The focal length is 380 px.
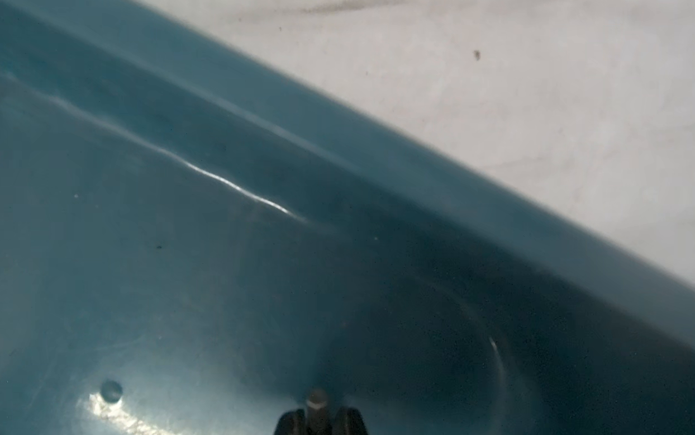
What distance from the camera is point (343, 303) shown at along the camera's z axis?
0.348ft

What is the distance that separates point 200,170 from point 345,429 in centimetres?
7.0

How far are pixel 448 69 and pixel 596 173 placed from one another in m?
0.049

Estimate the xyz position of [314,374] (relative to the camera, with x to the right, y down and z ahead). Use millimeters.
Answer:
(-10, 42, 107)

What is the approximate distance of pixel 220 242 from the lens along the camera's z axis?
10.2 cm

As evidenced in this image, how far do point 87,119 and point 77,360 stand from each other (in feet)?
0.206

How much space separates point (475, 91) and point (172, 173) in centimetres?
8.5

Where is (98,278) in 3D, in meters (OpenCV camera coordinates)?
(-0.069, 0.016, 0.100)

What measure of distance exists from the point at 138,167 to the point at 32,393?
69 millimetres

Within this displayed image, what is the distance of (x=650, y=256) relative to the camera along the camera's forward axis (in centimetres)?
11.2

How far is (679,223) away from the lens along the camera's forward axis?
0.112 m

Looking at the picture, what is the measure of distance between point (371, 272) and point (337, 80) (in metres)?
0.050

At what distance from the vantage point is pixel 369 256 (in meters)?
0.105

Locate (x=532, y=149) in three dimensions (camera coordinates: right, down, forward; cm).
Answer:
(5.1, -1.8, 10.7)

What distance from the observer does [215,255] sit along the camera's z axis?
103mm

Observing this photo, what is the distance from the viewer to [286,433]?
0.272 ft

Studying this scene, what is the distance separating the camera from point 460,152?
0.346 feet

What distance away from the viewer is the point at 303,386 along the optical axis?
0.352 ft
